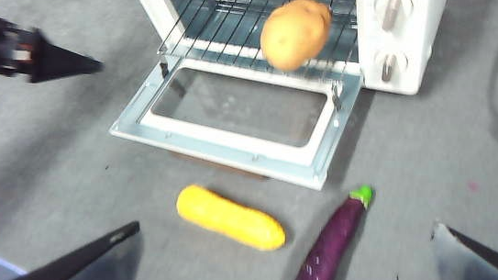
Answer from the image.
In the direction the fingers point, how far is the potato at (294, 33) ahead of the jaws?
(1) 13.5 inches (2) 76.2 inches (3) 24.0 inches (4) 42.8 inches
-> (1) 13.5 inches
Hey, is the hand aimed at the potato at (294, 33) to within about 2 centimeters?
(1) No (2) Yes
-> (1) No
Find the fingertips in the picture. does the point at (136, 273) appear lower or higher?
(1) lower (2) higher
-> (1) lower
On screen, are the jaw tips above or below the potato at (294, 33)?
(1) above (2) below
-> (2) below
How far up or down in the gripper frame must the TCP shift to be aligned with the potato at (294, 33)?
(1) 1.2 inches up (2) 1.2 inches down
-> (1) 1.2 inches up
